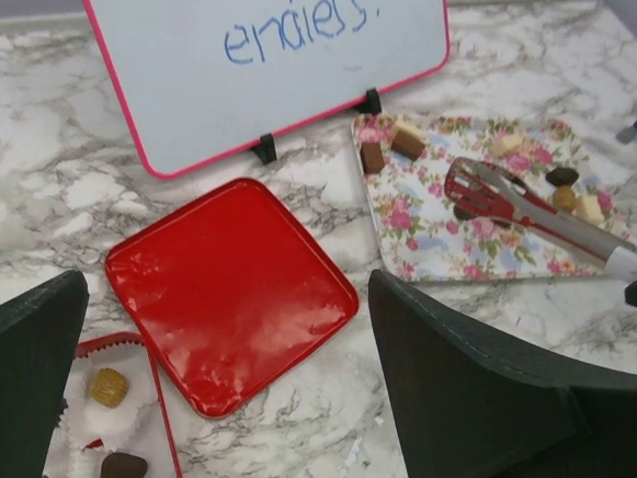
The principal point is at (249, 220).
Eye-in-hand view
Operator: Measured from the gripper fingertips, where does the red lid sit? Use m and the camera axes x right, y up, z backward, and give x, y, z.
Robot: (-0.004, -0.050, -0.295)
